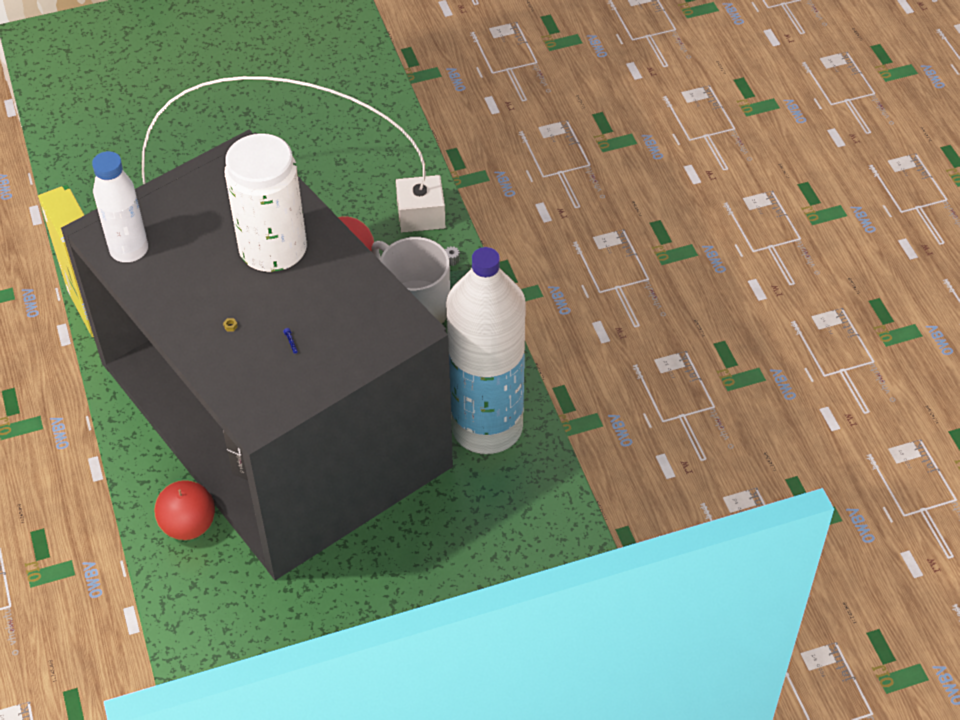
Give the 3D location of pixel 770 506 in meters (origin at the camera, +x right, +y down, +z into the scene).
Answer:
(0.224, 0.113, 1.321)

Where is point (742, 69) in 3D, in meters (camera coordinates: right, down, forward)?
(0.568, -0.629, 3.705)

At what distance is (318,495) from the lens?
1.90 m

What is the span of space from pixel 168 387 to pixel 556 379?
3.983ft

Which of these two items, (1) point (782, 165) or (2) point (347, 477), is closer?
(2) point (347, 477)

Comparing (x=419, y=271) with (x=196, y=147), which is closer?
(x=419, y=271)

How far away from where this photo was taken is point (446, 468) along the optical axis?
6.710 feet

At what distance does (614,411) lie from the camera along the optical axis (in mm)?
3156

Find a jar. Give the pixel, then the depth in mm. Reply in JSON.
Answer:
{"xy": [265, 202], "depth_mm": 1810}

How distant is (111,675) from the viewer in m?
2.84

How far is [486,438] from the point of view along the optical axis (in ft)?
6.69

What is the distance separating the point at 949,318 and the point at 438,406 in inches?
65.02

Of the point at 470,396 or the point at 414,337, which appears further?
the point at 470,396

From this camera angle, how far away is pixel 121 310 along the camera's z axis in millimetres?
2082

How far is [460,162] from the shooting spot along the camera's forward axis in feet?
11.62

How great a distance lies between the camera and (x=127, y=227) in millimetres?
1874

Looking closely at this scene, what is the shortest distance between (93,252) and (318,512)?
0.39 m

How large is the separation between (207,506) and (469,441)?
1.053ft
